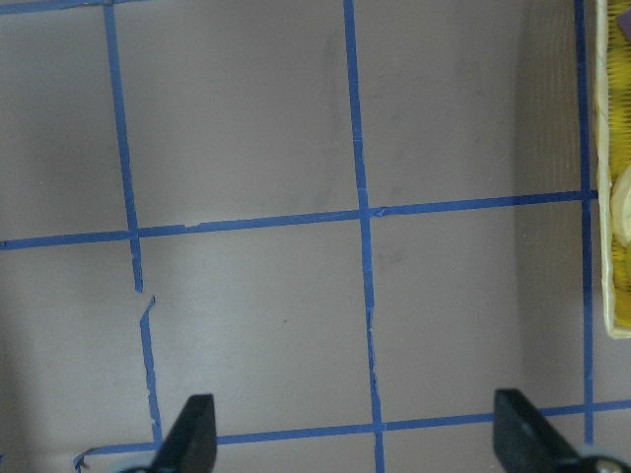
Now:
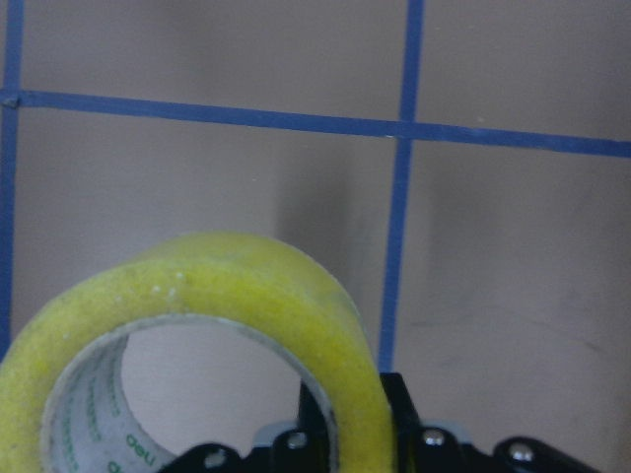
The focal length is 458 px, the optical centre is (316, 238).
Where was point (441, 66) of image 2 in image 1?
out of view
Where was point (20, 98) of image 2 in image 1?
out of view
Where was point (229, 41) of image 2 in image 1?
out of view
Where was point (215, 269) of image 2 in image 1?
out of view
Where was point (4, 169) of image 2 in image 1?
[108, 45]
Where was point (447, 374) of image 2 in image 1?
[396, 126]
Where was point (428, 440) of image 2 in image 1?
on the gripper
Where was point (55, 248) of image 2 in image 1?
[147, 89]
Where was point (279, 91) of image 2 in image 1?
out of view
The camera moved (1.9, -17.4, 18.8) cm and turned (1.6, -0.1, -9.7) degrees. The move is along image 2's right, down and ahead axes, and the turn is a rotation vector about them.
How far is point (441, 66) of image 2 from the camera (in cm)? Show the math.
Match in image 1: out of view, so can't triangulate
Depth ≈ 27.7 cm
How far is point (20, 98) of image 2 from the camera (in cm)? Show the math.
Match in image 1: out of view, so can't triangulate
Depth ≈ 28.0 cm
